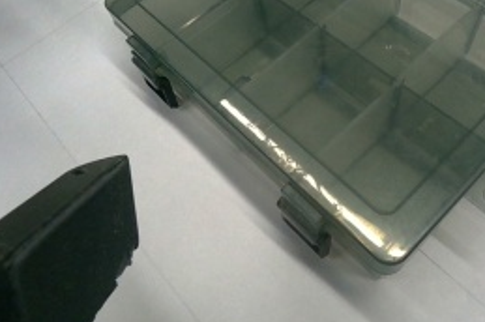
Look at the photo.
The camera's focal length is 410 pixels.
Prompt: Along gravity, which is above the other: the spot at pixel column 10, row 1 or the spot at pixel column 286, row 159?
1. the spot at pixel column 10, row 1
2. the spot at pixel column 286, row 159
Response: 2

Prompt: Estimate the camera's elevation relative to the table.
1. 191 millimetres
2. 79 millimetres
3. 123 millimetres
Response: 1

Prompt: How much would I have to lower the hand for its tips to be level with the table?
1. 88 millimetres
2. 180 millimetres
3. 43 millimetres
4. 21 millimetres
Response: 1

